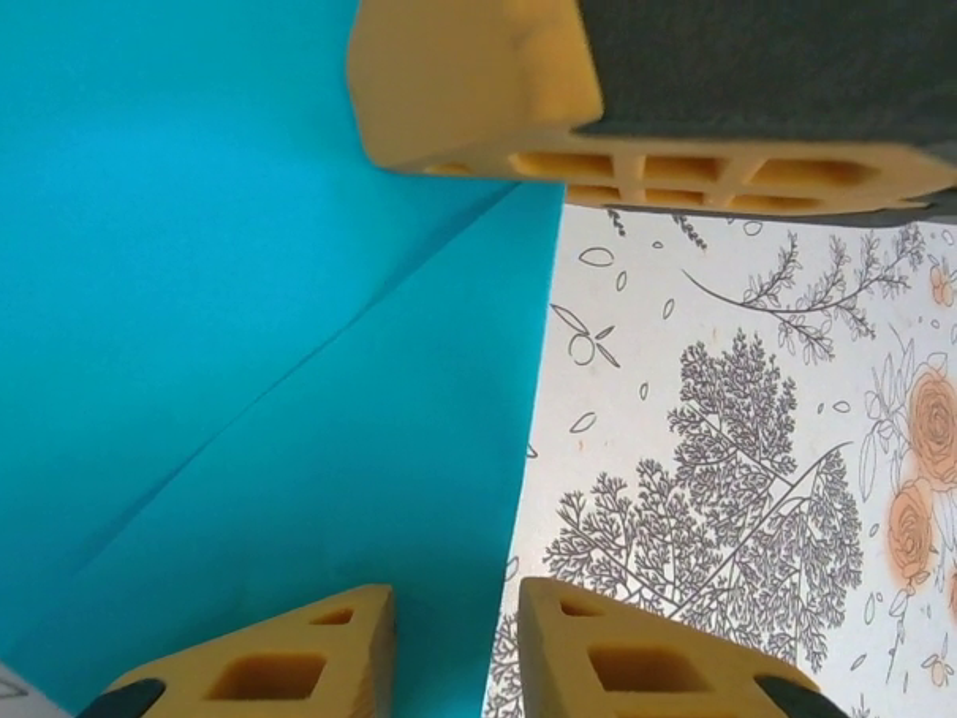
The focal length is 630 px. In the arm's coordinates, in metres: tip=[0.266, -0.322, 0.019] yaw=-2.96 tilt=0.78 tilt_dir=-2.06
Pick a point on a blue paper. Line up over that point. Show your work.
Blue paper: pixel (241, 351)
Where the gripper would land: (443, 606)
Error right in the image ≈ -0.032 m
Error up in the image ≈ 0.037 m
Image right, in the arm's axes = (cos(yaw), sin(yaw)) = (cos(-2.96), sin(-2.96)) = (-0.984, -0.181)
Image up, in the arm's axes = (-sin(yaw), cos(yaw)) = (0.181, -0.984)
Move = error right · image right + error up · image up = -0.032 · (-0.984, -0.181) + 0.037 · (0.181, -0.984) = (0.038, -0.031) m
Goal = tip + move = (0.266, -0.322) + (0.038, -0.031) = (0.304, -0.353) m
Length of the move = √(0.038² + (-0.031)²) = 0.049 m
Lined up before moving (within 0.02 m)? 0.049 ≥ 0.02, so no
